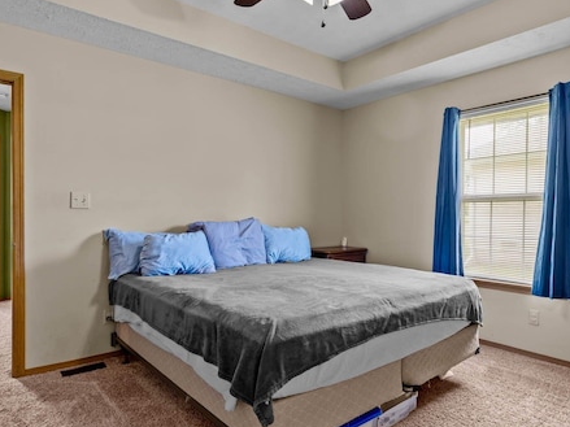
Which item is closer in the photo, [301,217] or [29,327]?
[29,327]

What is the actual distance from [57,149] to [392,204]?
3.13 meters

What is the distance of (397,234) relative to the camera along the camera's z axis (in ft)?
13.4

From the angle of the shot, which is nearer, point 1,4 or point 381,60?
point 1,4

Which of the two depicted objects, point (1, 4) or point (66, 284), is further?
point (66, 284)

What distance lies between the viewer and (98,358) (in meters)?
2.95

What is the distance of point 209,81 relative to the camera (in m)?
3.60

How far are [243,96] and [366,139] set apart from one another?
151 centimetres

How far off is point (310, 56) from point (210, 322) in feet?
9.31

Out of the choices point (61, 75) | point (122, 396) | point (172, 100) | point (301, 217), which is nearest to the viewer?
point (122, 396)

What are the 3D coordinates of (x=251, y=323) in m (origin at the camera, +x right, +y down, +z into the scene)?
(-0.14, 0.47, 1.65)

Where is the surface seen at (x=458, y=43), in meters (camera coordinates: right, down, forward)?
(1.37, -1.34, 3.03)

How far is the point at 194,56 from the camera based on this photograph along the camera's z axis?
3.15 meters

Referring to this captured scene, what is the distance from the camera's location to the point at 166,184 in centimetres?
335

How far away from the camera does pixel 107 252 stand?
3016mm

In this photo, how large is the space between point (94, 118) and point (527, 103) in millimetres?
3456

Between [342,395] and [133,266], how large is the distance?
5.98 feet

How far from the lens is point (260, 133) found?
3.99 meters

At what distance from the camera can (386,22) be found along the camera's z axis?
3.14 m

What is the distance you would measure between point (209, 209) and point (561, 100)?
298 cm

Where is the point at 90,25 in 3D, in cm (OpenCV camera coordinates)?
(-133, -129, 264)

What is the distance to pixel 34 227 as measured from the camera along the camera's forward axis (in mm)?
2722

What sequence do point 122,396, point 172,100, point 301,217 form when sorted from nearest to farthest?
1. point 122,396
2. point 172,100
3. point 301,217
